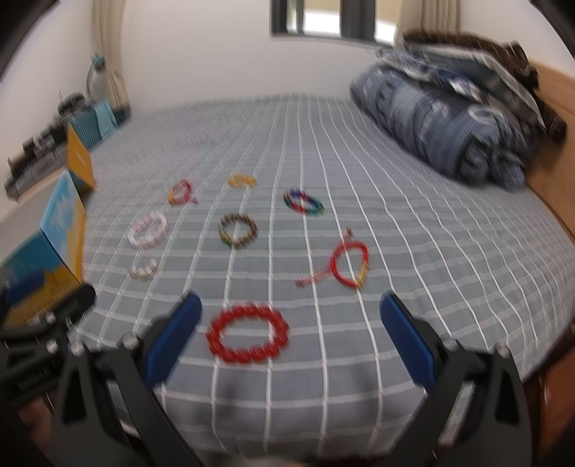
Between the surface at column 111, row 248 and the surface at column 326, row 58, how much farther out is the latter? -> 64.3 centimetres.
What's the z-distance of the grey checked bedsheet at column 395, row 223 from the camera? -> 33.3 centimetres.
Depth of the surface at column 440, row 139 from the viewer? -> 46.8 centimetres.
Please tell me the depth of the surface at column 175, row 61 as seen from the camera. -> 85.9 centimetres.
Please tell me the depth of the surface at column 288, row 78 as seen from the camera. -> 100.6 centimetres.
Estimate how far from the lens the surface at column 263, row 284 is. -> 24.7 centimetres.
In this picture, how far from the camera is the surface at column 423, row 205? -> 36.7 centimetres.
